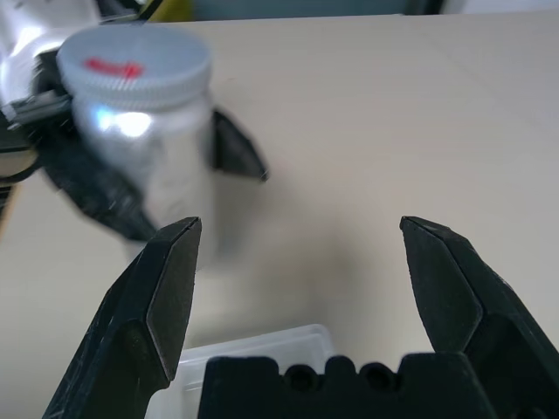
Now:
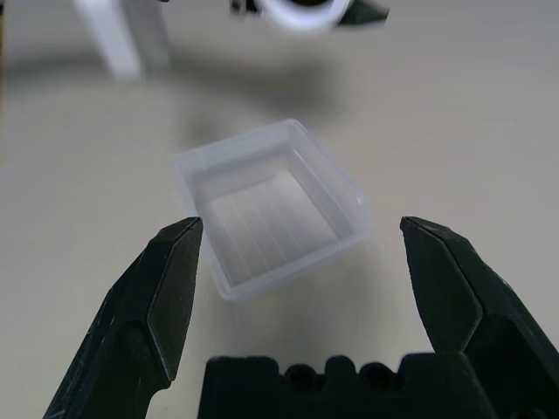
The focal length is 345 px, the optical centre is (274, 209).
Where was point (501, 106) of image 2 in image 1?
out of view
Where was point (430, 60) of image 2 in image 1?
[501, 209]
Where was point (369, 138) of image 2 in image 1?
[406, 326]
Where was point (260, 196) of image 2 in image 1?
hidden
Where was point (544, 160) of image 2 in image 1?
out of view
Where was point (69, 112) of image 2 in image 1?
hidden
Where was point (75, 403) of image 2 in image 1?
on the gripper
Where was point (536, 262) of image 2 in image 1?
out of view
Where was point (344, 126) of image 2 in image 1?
[380, 297]
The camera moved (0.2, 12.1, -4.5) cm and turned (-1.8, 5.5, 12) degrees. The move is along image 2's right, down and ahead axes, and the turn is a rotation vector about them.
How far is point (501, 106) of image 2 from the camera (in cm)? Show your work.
In image 1: out of view, so can't triangulate
Depth by eye ≈ 33.1 cm
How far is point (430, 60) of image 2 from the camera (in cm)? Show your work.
In image 1: (501, 209)
Lens distortion: small
Corrected for the turn = (501, 209) rotated by (1.8, -5.5, -12) degrees = (451, 157)
Shift in y = 157 − 60 = 97 px
Pixels from centre = 157 − 209 = -52 px
Depth = (focal length × move down − pixels from centre × move ahead) ÷ shift = (345 × 12.1 − (-52) × (-4.5)) ÷ 97 = (4174.5 − 234) ÷ 97 = 3940.5 ÷ 97 = 40.6 cm
